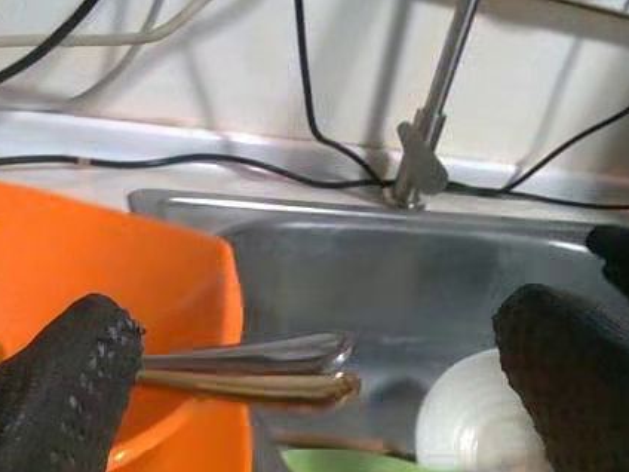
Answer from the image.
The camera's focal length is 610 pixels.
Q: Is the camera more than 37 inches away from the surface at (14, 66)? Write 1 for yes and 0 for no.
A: 0
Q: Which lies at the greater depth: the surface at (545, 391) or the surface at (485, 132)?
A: surface at (485, 132)
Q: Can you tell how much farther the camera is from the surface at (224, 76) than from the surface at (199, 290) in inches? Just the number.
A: 11.5
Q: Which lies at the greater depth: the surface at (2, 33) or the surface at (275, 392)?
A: surface at (2, 33)
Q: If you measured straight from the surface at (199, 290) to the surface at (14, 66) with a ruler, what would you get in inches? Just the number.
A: 10.4
